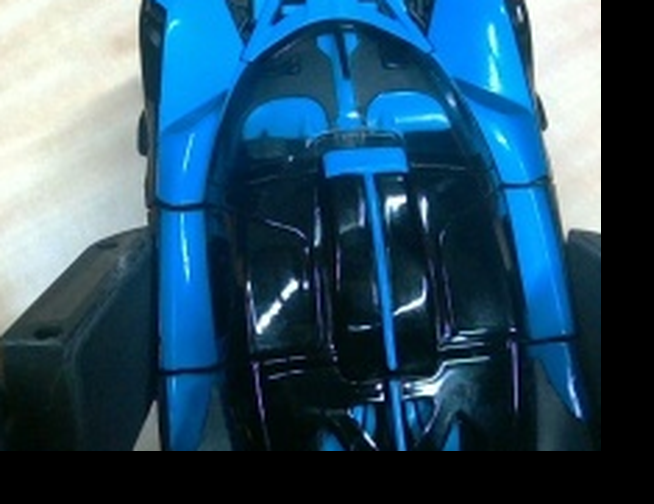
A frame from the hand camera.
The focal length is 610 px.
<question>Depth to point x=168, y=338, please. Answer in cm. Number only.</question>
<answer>8.4</answer>
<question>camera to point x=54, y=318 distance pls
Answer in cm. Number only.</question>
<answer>7.0</answer>
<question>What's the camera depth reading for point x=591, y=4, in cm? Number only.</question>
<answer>17.8</answer>
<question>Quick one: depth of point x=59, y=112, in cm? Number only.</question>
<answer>16.7</answer>
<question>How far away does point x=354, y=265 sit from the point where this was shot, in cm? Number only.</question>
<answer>8.1</answer>
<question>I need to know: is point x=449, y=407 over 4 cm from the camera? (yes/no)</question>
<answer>Yes.</answer>
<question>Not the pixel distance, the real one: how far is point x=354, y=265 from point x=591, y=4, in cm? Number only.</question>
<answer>14.2</answer>
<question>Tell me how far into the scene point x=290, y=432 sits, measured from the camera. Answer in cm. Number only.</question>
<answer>7.7</answer>
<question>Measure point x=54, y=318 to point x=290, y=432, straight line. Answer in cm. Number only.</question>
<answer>3.3</answer>
